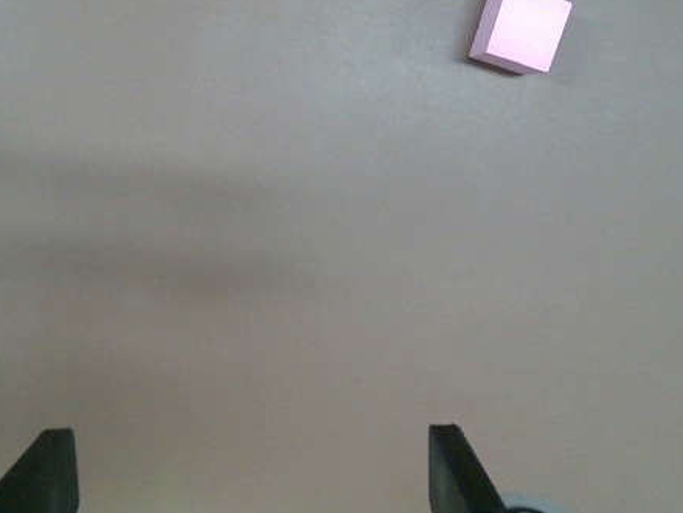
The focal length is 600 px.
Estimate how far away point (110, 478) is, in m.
0.68
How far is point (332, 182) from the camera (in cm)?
61.1
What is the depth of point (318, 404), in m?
0.66
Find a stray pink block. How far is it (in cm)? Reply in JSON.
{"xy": [523, 22], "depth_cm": 52.5}
